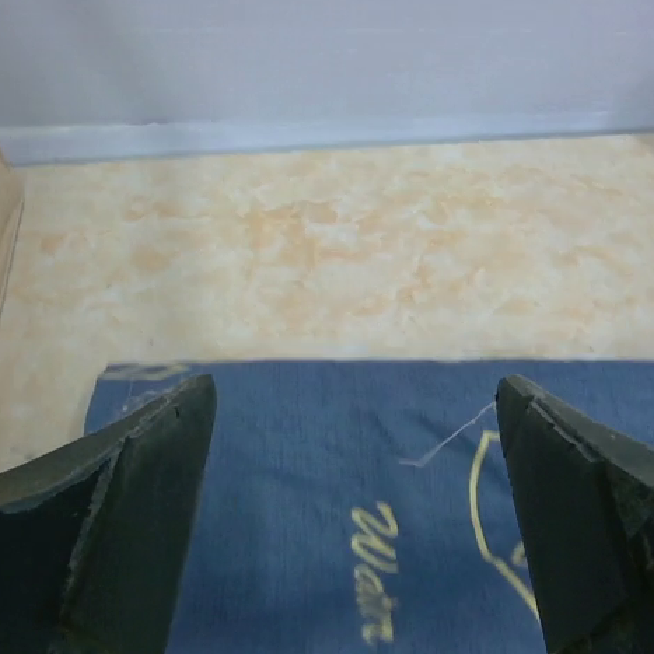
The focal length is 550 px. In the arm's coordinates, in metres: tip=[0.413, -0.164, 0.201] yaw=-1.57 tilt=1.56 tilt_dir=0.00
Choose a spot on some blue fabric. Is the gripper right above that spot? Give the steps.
Blue fabric: pixel (312, 507)
Where the gripper would land: (323, 557)
Gap right in the image ≈ -0.007 m
Gap up in the image ≈ 0.023 m
Image right, in the arm's axes = (cos(yaw), sin(yaw)) = (cos(-1.57), sin(-1.57)) = (0.001, -1.000)
Image up, in the arm's axes = (-sin(yaw), cos(yaw)) = (1.000, 0.001)
Move = gap right · image right + gap up · image up = -0.007 · (0.001, -1.000) + 0.023 · (1.000, 0.001) = (0.023, 0.007) m
New position = tip + move = (0.413, -0.164) + (0.023, 0.007) = (0.436, -0.157) m
Length of the move = √(0.023² + 0.007²) = 0.024 m
Lined up (within 0.02 m)? 0.024 ≥ 0.02, so no
